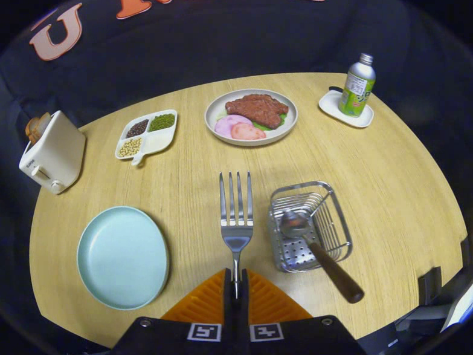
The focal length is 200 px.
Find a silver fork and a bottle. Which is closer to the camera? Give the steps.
Silver fork: at (241, 235), depth ~ 15.7 cm
Bottle: at (362, 76), depth ~ 29.1 cm
Comparison: 15.7 < 29.1
Closer: silver fork
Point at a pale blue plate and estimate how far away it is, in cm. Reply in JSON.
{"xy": [123, 248], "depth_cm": 29.9}
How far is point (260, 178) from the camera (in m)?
0.346
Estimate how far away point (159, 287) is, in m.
0.245
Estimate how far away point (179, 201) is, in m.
0.343
